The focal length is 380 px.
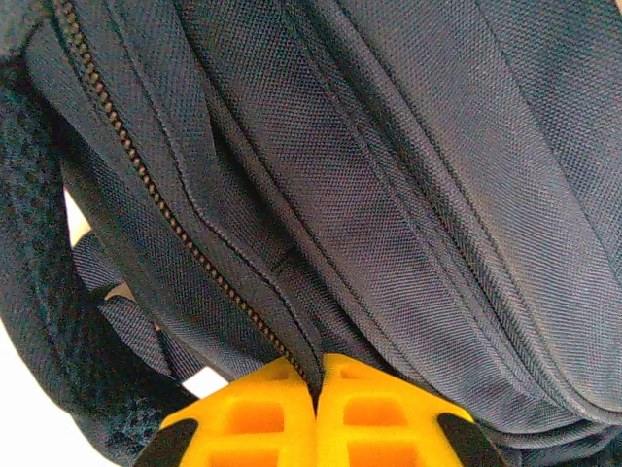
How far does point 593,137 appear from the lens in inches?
2.92

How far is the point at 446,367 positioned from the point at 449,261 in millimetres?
30

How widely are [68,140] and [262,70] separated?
0.040 m

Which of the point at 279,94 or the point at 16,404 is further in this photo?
the point at 16,404

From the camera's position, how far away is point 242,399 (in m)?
0.071

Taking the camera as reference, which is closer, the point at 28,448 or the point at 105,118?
the point at 105,118

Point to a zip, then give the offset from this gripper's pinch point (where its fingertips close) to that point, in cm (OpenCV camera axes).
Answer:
(145, 180), offset (-3.0, -4.4, -2.8)

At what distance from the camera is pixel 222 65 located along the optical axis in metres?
0.071

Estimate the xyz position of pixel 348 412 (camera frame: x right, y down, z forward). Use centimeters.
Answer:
(0.7, 3.2, 6.8)

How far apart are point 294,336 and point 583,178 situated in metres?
0.067

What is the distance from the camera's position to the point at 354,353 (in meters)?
0.095

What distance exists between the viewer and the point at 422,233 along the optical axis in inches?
3.18

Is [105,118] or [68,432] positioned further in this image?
[68,432]

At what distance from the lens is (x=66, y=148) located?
2.92 inches

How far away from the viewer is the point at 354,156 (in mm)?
77

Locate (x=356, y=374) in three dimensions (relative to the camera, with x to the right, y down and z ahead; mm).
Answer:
(9, 30, 81)

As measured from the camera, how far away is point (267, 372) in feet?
0.266

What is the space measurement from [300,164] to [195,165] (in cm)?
2.0
